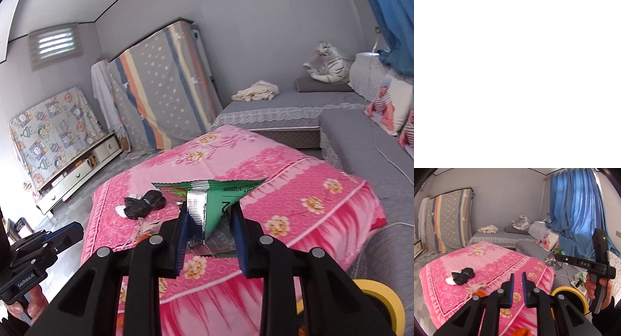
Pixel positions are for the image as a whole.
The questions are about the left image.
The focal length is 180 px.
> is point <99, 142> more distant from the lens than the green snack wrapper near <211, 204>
Yes
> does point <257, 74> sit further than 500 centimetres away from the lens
No
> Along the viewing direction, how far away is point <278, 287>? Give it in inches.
1.9
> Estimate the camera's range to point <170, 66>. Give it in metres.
1.874
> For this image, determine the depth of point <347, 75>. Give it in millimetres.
1335
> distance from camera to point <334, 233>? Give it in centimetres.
25.4
